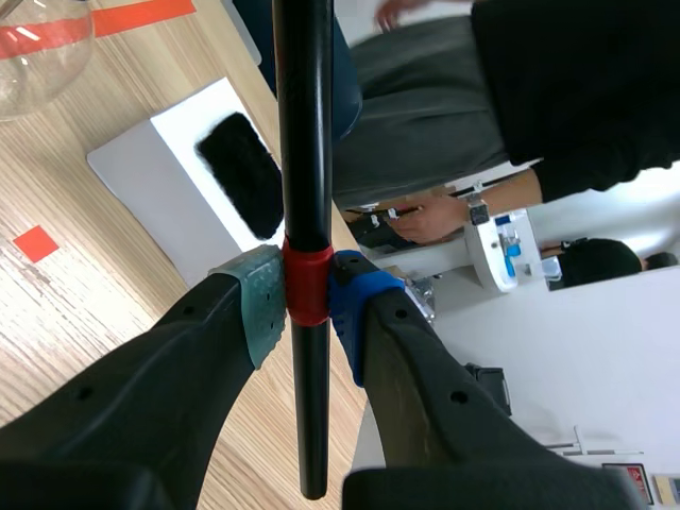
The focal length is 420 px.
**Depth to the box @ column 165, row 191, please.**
31.3 centimetres

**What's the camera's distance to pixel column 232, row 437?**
37.1 centimetres

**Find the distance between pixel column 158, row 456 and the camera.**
6.4 centimetres

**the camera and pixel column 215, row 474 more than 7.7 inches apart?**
yes

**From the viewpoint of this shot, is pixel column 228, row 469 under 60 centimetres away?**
yes

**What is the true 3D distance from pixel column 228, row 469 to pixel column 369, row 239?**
211.3 centimetres

